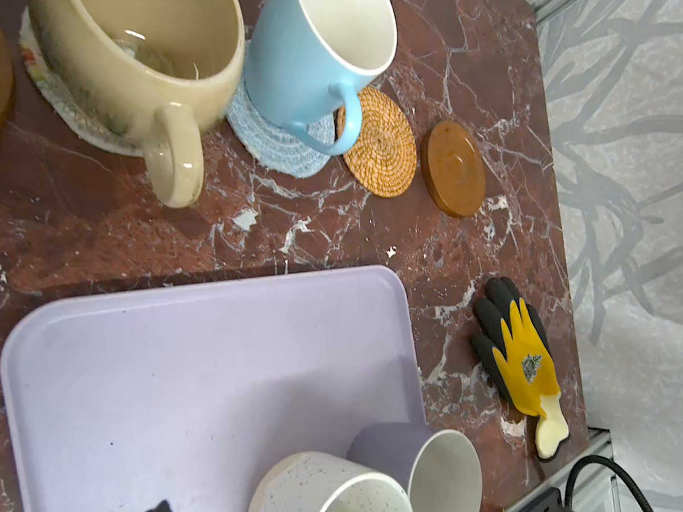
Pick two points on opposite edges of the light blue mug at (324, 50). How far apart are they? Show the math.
Actual size ≈ 8.8 cm
Edges: (257, 21), (377, 74)
Size in pixels = √((377 − 257)² + (74 − 21)²) = 131 px
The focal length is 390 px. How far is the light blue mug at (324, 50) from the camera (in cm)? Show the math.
Distance = focal length × actual size ÷ size in pixels = 390 × 8.8 ÷ 131 = 26.2 cm
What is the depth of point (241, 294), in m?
0.298
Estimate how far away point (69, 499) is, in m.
0.224
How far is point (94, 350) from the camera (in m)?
0.237
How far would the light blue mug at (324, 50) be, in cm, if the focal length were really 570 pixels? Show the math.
Distance = focal length × actual size ÷ size in pixels = 570 × 8.8 ÷ 131 = 38.3 cm
